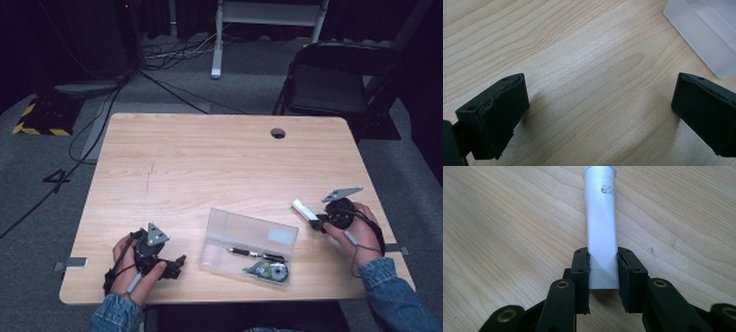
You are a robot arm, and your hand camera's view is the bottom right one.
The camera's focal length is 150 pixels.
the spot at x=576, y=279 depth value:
7 cm.
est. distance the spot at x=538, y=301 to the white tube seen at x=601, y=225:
7 cm.
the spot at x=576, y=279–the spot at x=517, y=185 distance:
11 cm.
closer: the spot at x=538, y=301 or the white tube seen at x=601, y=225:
The white tube seen at x=601, y=225.
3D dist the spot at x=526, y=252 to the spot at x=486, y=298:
4 cm.
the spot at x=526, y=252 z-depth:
12 cm.
